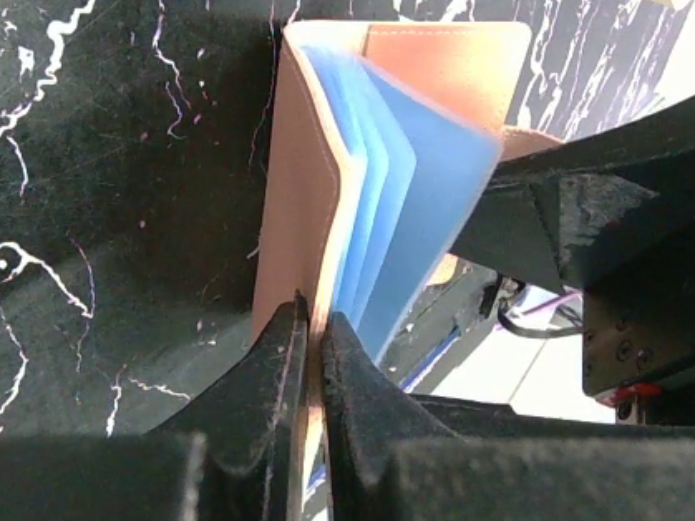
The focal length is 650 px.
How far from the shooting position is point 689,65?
696 mm

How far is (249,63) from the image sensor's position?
0.533 ft

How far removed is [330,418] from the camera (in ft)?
0.277

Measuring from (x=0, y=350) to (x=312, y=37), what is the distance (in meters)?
0.107

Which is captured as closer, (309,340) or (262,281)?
(309,340)

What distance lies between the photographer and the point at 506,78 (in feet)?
0.657

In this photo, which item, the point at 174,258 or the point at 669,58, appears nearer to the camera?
the point at 174,258

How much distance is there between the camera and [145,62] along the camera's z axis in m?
0.136

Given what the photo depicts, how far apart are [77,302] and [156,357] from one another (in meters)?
0.044

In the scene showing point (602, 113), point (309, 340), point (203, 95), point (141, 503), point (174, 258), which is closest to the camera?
point (141, 503)

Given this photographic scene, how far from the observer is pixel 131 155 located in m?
0.146

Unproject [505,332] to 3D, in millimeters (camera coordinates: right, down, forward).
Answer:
(154, 70, 650)

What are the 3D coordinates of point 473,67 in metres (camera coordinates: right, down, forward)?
(0.038, -0.058, 0.194)

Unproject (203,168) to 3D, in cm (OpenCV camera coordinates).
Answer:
(-3.8, -2.4, 16.8)

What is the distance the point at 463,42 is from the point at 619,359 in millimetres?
102

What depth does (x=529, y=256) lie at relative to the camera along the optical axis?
203 millimetres

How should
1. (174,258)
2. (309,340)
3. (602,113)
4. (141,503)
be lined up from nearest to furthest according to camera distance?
(141,503) < (309,340) < (174,258) < (602,113)

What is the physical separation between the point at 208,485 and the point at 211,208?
14.4cm

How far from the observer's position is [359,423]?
8.1cm

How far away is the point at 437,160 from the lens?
15.3 cm

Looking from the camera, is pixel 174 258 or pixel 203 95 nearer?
pixel 203 95

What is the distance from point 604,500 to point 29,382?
15.3 cm

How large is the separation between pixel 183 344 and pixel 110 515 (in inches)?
6.89
